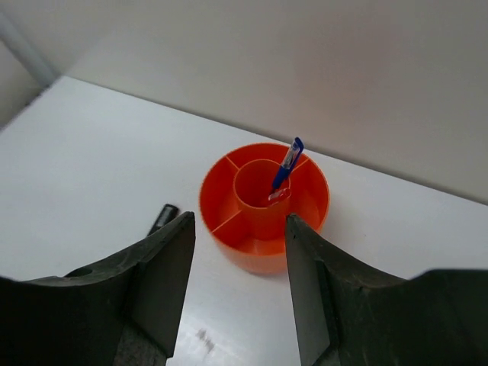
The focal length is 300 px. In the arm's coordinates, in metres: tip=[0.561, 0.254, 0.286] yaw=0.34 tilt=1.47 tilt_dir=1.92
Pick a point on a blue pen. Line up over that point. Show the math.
Blue pen: at (295, 150)
Spot straight below the gripper: (267, 316)
Error right in the image ≈ 0.041 m
Error up in the image ≈ 0.127 m
Image right, in the arm's axes = (cos(yaw), sin(yaw)) = (cos(0.34), sin(0.34)) = (0.943, 0.333)
Image up, in the arm's axes = (-sin(yaw), cos(yaw)) = (-0.333, 0.943)
Move = error right × image right + error up × image up = 0.041 × (0.943, 0.333) + 0.127 × (-0.333, 0.943) = (-0.004, 0.133) m
New position = tip + move = (0.561, 0.254) + (-0.004, 0.133) = (0.557, 0.387) m
Length of the move = √((-0.004)² + 0.133²) = 0.133 m
Lined up to begin with (within 0.02 m)? 0.133 ≥ 0.02, so no
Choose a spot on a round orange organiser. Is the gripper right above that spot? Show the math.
Round orange organiser: at (246, 228)
Spot straight below the gripper: (267, 316)
Error right in the image ≈ -0.020 m
Error up in the image ≈ 0.093 m
Image right, in the arm's axes = (cos(yaw), sin(yaw)) = (cos(0.34), sin(0.34)) = (0.943, 0.333)
Image up, in the arm's axes = (-sin(yaw), cos(yaw)) = (-0.333, 0.943)
Move = error right × image right + error up × image up = -0.020 × (0.943, 0.333) + 0.093 × (-0.333, 0.943) = (-0.050, 0.081) m
New position = tip + move = (0.561, 0.254) + (-0.050, 0.081) = (0.511, 0.335) m
Length of the move = √((-0.050)² + 0.081²) = 0.095 m
Lined up (within 0.02 m)? 0.095 ≥ 0.02, so no
